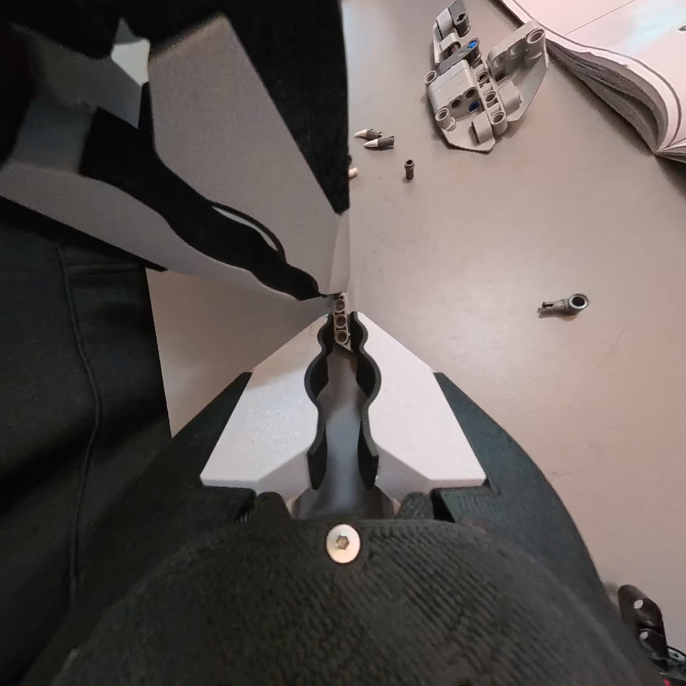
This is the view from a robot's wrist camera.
Range to the spot at pixel (495, 2), in mm? 191 millimeters.
Between the spot at pixel (404, 395) and the spot at pixel (566, 35), which is at greater depth? The spot at pixel (566, 35).
Give the depth of the spot at pixel (0, 365) relative to the camera. Give it in mm. 140 millimeters.
